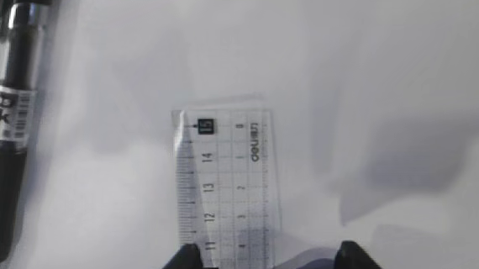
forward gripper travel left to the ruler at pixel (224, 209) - 1.0 inches
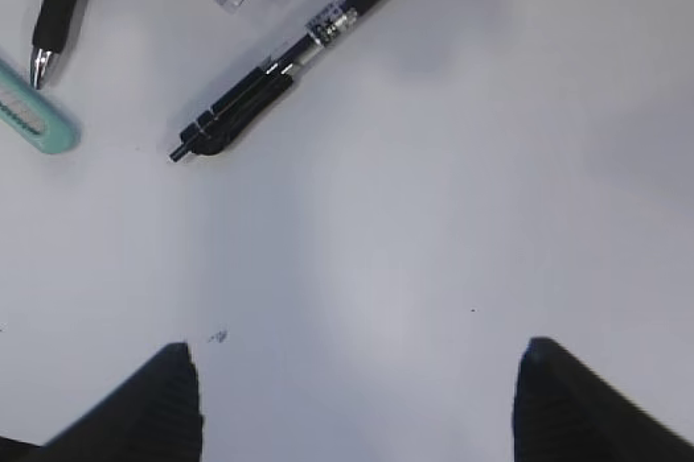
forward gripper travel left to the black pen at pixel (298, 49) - 6.3 inches
